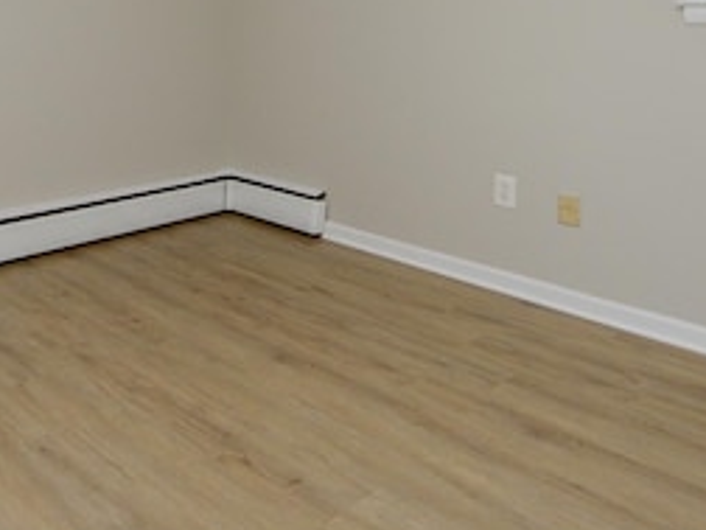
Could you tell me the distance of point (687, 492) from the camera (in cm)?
231

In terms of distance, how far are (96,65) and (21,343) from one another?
5.31ft

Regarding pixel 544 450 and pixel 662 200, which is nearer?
pixel 544 450

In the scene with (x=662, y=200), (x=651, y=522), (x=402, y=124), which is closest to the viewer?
(x=651, y=522)

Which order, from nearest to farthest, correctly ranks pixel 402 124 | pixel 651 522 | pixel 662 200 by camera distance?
pixel 651 522 < pixel 662 200 < pixel 402 124

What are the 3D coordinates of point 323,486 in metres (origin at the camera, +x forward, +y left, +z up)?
(2.21, 0.09, -0.54)

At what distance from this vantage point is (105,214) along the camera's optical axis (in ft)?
13.4

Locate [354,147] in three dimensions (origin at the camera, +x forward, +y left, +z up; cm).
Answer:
(409, 1, 57)

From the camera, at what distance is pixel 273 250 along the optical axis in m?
4.08

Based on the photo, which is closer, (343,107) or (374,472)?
(374,472)

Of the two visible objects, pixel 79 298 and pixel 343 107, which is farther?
pixel 343 107

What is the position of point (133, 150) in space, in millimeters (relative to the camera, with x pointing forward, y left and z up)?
(4194, 1120, 583)

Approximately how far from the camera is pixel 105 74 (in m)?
3.98

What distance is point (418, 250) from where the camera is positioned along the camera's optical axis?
391 centimetres

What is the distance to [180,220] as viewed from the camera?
176 inches

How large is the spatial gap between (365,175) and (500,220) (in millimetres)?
739

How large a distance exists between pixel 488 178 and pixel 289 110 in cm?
122

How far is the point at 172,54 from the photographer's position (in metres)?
4.28

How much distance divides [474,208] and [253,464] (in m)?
1.77

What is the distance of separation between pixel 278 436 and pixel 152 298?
118cm

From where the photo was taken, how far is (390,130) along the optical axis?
393 cm

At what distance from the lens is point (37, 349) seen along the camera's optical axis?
2.85m

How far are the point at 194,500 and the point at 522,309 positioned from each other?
174cm
